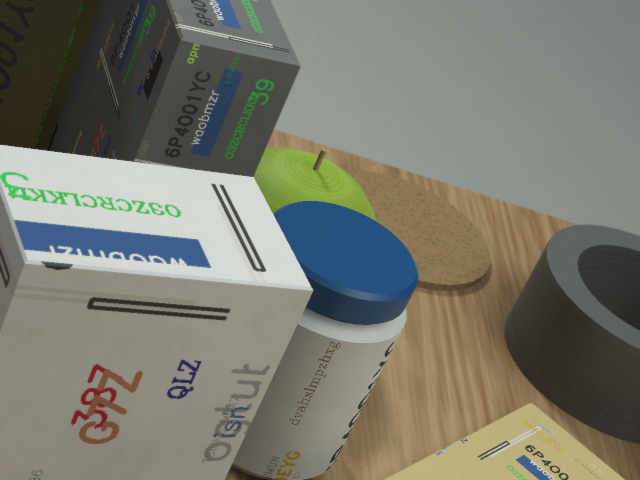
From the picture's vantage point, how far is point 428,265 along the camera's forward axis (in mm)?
869

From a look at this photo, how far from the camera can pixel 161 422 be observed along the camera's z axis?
54.5 cm

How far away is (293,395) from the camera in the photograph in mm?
663

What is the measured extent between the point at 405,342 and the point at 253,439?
153mm

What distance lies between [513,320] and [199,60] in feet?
1.017

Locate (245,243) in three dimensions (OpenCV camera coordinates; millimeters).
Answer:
(-23, 1, 538)

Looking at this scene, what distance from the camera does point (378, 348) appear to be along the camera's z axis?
0.661 m

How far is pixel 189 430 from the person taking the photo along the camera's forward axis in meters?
0.552

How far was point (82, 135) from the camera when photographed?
65.9 cm

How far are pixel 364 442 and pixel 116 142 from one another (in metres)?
0.190

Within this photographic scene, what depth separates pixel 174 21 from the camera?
58.3 cm

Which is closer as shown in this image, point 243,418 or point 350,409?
point 243,418

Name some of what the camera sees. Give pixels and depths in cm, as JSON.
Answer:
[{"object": "jar", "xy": [329, 339], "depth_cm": 64.9}]

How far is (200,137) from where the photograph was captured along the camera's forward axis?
0.600 meters

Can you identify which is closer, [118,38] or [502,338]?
[118,38]

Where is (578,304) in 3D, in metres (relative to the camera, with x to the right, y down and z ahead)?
(0.118, 0.029, 0.800)

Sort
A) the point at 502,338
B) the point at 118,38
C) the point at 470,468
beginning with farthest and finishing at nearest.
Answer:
the point at 502,338
the point at 470,468
the point at 118,38

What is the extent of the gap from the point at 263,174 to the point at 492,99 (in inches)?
107.50
